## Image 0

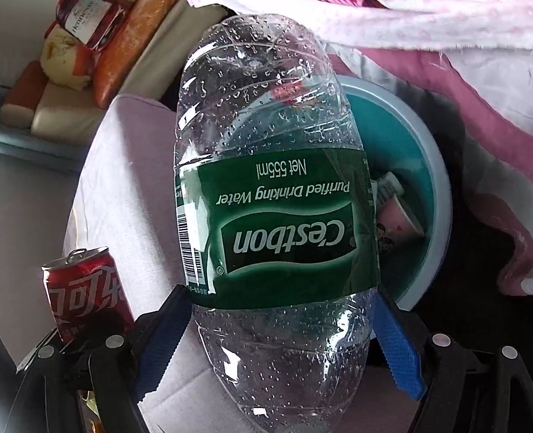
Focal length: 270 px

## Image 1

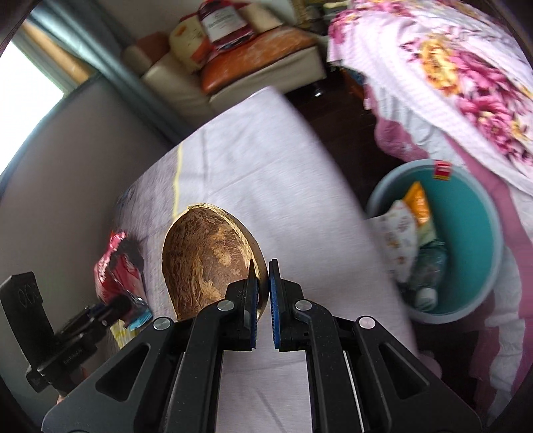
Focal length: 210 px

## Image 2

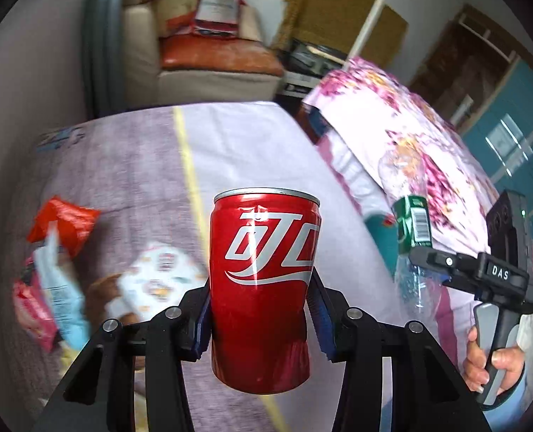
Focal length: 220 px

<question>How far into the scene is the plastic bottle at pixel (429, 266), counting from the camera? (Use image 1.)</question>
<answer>The plastic bottle at pixel (429, 266) sits about 247 mm away.</answer>
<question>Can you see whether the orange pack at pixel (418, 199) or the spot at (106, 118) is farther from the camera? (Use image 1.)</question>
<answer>I think the spot at (106, 118).</answer>
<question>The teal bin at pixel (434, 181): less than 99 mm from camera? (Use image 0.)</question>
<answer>No.</answer>
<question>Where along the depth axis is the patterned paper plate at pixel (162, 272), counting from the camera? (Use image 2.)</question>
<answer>189 mm or so.</answer>
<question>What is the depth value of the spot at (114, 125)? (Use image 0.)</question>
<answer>Approximately 367 mm.</answer>
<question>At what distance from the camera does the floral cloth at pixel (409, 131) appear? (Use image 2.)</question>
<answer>It's 551 mm away.</answer>
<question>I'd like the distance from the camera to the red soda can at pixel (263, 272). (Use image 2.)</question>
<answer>78 mm or so.</answer>
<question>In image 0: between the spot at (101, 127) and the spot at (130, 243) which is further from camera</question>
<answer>The farther one is the spot at (101, 127).</answer>
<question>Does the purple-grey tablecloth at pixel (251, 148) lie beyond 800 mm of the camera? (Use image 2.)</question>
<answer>No.</answer>
